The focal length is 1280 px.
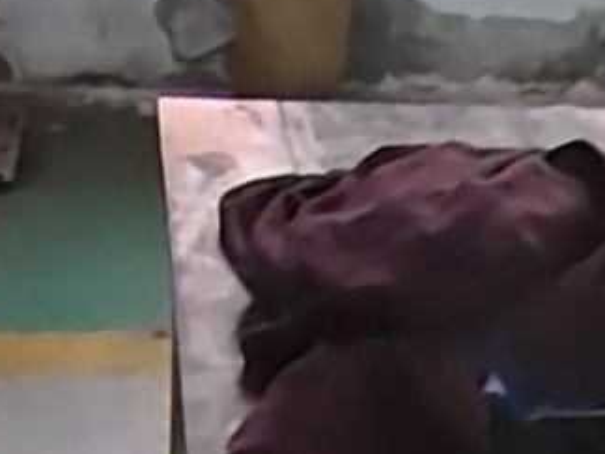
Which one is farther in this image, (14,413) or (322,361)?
(14,413)

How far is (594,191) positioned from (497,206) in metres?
0.069

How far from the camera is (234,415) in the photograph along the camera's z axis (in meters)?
0.735

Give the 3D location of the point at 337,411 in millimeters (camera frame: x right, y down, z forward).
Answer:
(20, 104, 718)

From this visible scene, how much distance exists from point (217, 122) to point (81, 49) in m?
1.408

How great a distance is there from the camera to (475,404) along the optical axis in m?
0.701

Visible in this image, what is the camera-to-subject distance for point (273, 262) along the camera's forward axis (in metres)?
0.811

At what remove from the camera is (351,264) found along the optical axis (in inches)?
30.38

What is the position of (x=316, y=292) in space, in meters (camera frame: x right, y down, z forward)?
(0.008, 0.039, 0.761)

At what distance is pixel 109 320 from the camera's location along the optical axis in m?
1.931

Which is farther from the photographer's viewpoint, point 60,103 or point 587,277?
point 60,103

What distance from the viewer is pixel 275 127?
1.065 metres

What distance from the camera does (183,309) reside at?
0.844 m

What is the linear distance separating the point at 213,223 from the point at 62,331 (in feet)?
3.438

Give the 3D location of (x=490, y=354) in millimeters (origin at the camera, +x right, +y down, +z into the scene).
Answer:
(105, 71, 714)

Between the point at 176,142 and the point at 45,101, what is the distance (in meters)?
1.443

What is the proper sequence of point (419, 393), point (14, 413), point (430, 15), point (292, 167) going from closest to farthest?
1. point (419, 393)
2. point (292, 167)
3. point (14, 413)
4. point (430, 15)

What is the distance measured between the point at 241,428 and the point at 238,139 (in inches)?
14.84

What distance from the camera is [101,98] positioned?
2.429 meters

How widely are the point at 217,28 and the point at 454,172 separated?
1751 millimetres

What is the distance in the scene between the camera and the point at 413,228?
0.758 m

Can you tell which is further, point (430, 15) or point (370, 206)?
point (430, 15)

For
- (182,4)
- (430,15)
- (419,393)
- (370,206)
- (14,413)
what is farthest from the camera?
(430,15)
